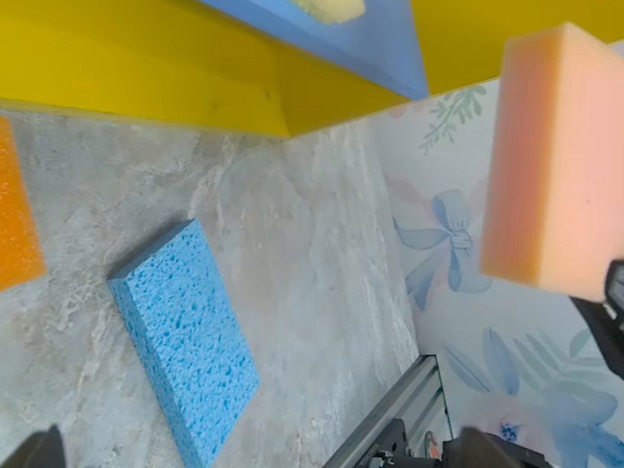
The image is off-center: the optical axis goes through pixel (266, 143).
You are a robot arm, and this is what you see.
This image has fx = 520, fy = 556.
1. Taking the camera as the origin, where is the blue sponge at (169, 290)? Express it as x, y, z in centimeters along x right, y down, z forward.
(-5.2, 7.2, 30.6)
